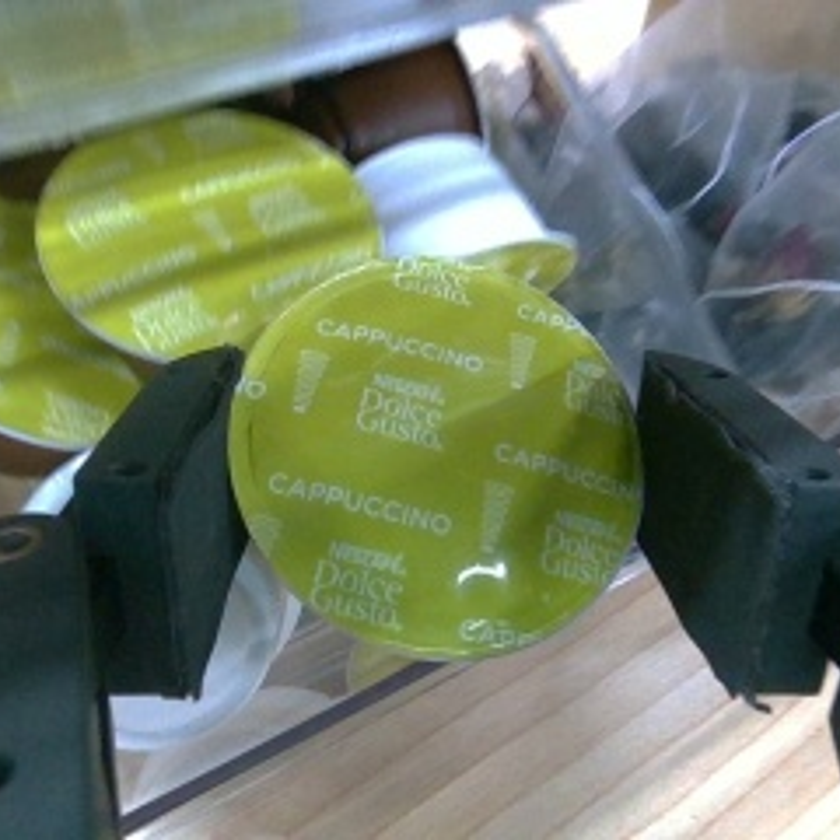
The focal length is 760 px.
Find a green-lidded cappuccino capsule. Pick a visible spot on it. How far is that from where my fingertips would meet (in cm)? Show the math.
Where the fingertips would meet: pixel (460, 434), depth: about 11.2 cm
Green-lidded cappuccino capsule: pixel (421, 411), depth: about 8.6 cm
Forward = object depth - fingertip depth = 8.6 - 11.2 = -2.6 cm
Right of the fingertips: about -0.7 cm
Down from the fingertips: about -0.3 cm
Distance = sqrt(forward^2 + right^2 + down^2) = sqrt((-2.6)^2 + (-0.7)^2 + (-0.3)^2) = 2.7 cm
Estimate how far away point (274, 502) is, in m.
0.080
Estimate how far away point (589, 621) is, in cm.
18.9
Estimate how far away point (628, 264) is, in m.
0.158
